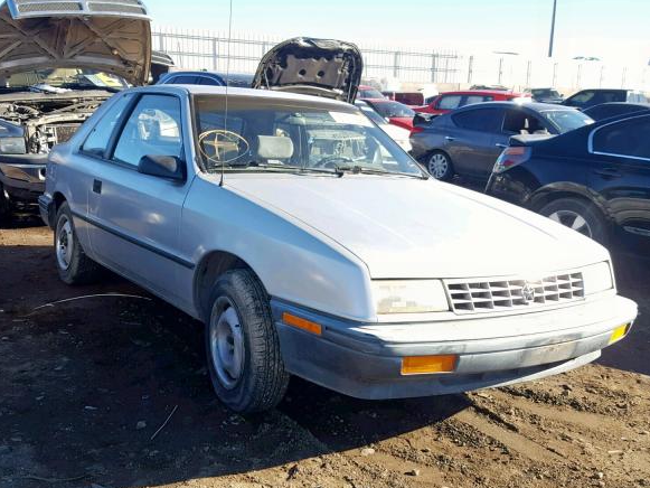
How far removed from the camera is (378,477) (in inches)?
121

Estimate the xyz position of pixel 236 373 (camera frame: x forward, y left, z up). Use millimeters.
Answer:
(3523, 427, -624)

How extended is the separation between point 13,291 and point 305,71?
378 centimetres

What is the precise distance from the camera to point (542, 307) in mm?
3252

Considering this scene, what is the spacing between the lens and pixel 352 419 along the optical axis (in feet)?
11.8

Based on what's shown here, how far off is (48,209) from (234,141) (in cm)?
238

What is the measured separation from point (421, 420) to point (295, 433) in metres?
0.65

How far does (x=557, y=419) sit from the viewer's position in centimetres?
367

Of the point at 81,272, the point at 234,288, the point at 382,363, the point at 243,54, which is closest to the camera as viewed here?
the point at 382,363

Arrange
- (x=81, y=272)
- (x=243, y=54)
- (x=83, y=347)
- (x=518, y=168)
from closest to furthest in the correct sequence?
(x=83, y=347)
(x=81, y=272)
(x=518, y=168)
(x=243, y=54)

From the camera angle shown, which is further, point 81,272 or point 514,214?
point 81,272

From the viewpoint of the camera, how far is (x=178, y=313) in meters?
5.06

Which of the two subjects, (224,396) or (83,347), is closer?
(224,396)

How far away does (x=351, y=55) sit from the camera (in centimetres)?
778

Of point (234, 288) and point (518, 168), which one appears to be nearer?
point (234, 288)

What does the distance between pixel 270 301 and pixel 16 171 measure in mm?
5134

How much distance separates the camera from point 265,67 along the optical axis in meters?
7.58

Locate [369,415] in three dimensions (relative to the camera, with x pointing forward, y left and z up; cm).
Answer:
(365, -22, -86)

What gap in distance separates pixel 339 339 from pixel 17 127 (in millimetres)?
5786

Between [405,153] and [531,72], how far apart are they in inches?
1780

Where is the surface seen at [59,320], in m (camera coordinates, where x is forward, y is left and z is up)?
(4.86, 1.77, -0.51)

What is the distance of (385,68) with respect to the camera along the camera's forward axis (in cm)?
4192

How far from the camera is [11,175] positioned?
24.2 ft
